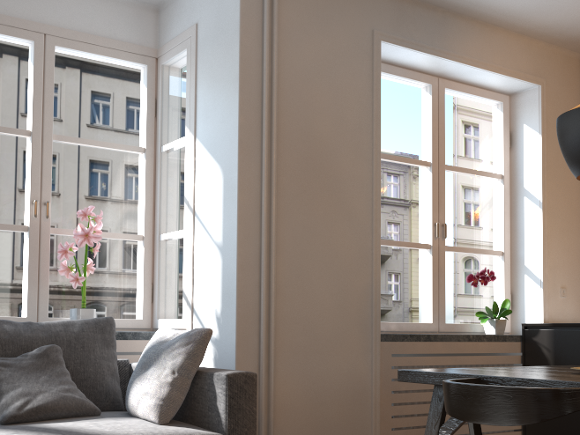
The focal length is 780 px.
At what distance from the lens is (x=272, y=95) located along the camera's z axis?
4.09 meters

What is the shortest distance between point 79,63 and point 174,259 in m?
28.6

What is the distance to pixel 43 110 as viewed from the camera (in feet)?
14.3

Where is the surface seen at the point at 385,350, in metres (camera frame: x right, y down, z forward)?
(0.54, 0.75, 4.37)

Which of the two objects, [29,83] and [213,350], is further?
[29,83]

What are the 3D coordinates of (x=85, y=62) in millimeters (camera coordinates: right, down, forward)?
(-14047, -10645, 54174)

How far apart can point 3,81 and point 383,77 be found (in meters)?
32.6

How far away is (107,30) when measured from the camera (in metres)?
4.66

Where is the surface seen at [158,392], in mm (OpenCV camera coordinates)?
(-551, 731, 3191)

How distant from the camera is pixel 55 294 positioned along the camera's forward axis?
51.7 metres

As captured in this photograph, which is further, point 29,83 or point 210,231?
point 29,83

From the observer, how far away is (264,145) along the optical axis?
4013mm

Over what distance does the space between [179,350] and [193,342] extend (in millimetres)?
70

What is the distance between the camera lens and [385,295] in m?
58.6

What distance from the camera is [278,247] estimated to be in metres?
4.03

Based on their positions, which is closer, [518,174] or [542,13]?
[542,13]

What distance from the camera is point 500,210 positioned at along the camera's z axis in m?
16.2

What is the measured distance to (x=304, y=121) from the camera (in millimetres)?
4227

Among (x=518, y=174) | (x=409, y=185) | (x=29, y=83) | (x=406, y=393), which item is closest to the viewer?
(x=406, y=393)

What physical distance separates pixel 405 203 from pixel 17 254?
2873 centimetres

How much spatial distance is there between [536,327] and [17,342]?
3.19 meters

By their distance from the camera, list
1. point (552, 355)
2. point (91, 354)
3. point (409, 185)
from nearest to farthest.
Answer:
point (91, 354) → point (552, 355) → point (409, 185)

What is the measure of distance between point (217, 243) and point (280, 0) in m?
1.32
